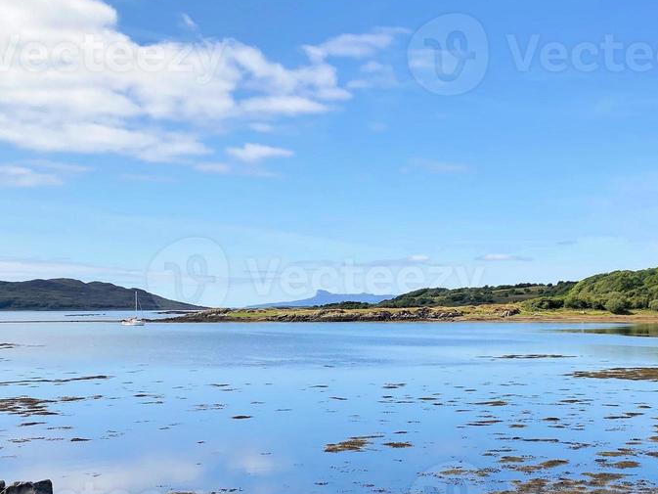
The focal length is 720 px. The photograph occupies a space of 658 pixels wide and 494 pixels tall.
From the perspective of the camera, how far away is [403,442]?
2091cm

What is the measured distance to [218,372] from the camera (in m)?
45.4

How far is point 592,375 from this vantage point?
1511 inches

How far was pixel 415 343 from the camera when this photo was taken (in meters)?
76.6

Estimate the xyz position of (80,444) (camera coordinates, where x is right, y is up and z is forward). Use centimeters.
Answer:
(-728, -599, 2238)

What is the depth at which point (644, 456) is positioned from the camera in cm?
1776

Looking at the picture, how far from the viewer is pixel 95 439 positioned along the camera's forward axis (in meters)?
23.2

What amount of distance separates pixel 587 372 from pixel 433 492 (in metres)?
28.1

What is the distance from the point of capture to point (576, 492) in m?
14.6

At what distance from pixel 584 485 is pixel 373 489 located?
15.5 ft

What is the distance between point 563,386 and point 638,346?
3317 cm

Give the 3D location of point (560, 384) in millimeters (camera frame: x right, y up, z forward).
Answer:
(11550, -6908, 34215)

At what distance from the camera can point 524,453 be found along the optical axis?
18.8m

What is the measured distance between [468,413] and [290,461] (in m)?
9.25

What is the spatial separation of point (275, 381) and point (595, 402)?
17.5 meters

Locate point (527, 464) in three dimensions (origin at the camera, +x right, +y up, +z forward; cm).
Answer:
(506, -557, 1749)

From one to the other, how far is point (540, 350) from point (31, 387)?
4032 centimetres

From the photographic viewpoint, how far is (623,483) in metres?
15.1
